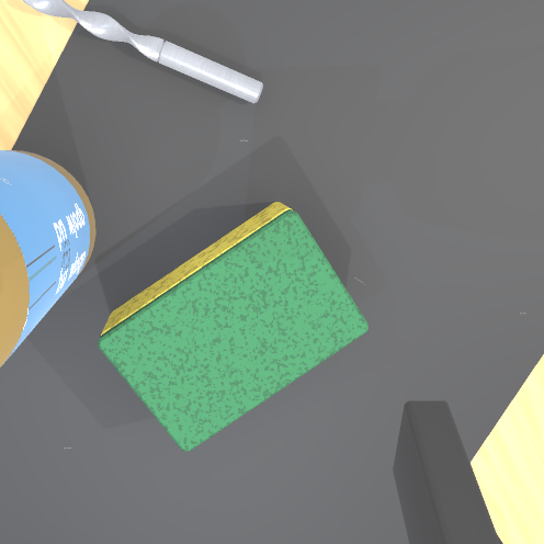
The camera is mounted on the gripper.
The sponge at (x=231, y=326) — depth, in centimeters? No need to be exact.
21
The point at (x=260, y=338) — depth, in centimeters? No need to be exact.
22
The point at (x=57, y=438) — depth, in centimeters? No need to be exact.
25
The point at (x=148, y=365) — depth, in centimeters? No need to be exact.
21
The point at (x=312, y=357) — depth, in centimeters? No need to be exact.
22
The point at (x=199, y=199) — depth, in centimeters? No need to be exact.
24
